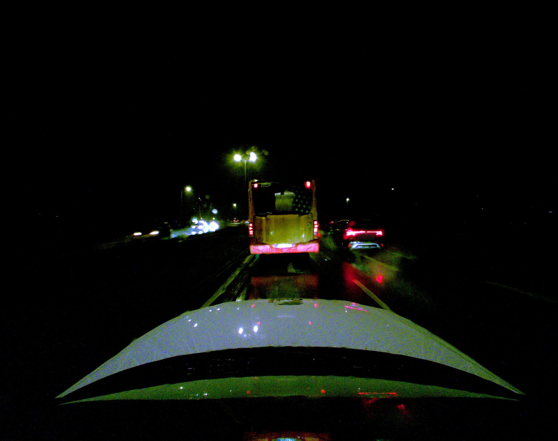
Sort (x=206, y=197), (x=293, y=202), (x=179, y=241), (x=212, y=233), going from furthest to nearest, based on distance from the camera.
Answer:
(x=206, y=197), (x=212, y=233), (x=179, y=241), (x=293, y=202)

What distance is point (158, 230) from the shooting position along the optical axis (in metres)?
19.0

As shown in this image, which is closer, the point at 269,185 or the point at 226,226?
the point at 269,185

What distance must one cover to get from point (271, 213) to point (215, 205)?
169 feet

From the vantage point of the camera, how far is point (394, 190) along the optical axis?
99.7ft

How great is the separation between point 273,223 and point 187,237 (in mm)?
4360

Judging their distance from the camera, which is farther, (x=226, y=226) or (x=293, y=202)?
(x=226, y=226)

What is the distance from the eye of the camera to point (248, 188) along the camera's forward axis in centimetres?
728

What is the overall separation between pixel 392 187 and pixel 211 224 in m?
39.1

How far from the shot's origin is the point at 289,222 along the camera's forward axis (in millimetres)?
7277

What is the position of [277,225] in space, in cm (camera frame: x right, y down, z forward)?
(-20, 22, 726)

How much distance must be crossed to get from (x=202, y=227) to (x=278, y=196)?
111ft

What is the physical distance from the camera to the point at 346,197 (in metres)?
11.2

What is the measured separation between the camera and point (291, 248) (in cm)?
726

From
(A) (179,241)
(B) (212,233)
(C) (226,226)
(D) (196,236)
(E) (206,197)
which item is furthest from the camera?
(E) (206,197)

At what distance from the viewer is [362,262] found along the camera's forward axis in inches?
281

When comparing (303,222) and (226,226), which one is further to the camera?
(226,226)

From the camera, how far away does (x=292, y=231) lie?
7246mm

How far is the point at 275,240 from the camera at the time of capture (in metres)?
7.23

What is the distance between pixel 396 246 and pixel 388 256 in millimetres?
268

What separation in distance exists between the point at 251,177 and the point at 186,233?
4.98 m

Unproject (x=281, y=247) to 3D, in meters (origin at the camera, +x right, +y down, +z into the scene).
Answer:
(-0.05, 0.96, 7.30)

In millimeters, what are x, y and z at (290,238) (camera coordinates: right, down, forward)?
(280, 651, 7258)
